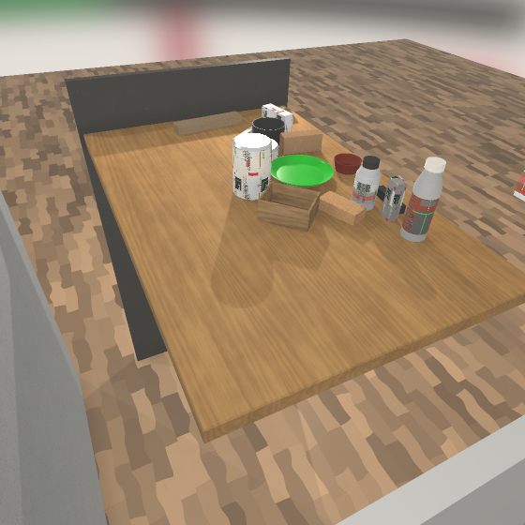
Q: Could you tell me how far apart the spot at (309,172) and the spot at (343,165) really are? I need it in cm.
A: 7.3
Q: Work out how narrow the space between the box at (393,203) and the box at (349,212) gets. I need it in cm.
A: 3.7
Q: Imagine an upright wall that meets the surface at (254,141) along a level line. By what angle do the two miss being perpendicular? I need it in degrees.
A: 0
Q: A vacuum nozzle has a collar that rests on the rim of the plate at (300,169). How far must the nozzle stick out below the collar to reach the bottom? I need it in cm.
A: 1.3
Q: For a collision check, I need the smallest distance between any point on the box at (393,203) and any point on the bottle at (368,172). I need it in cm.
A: 2.0
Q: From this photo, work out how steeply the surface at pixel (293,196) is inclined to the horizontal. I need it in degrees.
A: 90
